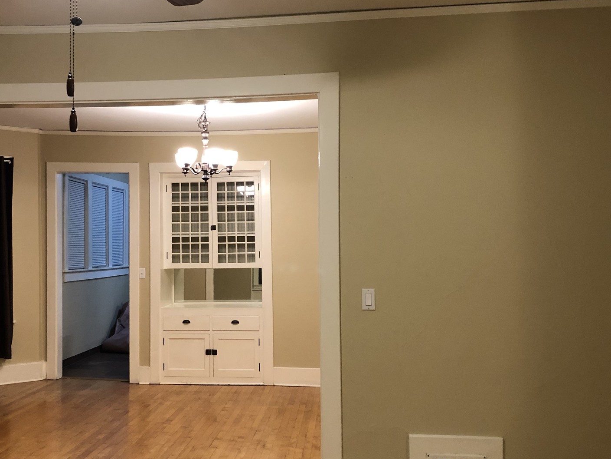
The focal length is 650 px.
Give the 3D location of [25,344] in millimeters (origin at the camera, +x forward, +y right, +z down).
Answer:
(6354, -2821, 1155)

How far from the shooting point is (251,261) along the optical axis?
260 inches

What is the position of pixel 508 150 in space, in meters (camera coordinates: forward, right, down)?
(3.30, 1.01, -0.39)

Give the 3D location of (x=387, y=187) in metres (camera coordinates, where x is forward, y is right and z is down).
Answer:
(3.34, 0.42, -0.22)

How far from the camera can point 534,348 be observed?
10.7ft

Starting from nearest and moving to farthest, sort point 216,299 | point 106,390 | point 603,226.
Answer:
point 603,226, point 106,390, point 216,299

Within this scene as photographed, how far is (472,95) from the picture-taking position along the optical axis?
3.32 metres

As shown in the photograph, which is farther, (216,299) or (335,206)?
(216,299)

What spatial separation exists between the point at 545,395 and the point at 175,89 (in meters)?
2.44

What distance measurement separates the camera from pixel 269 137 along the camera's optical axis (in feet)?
21.5

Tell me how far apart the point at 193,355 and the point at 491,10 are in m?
4.44

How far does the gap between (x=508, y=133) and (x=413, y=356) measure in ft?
3.98

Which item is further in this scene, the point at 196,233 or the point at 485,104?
the point at 196,233

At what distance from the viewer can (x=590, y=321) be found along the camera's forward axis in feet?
10.6

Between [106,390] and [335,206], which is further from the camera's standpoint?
[106,390]

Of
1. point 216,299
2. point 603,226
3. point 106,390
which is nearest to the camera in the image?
point 603,226

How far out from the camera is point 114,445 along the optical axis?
4.44m

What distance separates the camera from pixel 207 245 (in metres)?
6.66

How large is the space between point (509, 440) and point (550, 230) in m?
1.05

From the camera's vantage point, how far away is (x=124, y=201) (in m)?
9.57

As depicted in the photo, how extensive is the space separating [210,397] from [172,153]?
2.47m

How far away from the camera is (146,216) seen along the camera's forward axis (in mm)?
6537

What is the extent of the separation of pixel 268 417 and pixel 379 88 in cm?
302
